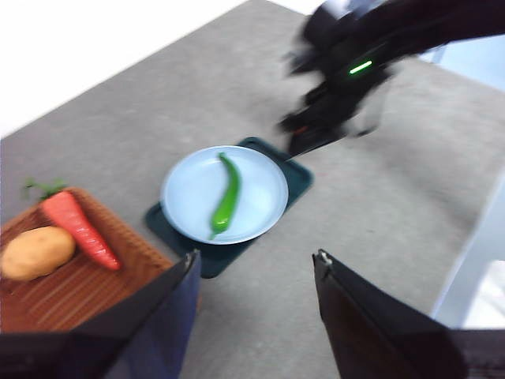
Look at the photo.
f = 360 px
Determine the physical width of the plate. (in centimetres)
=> I'd put it at 20.7cm.
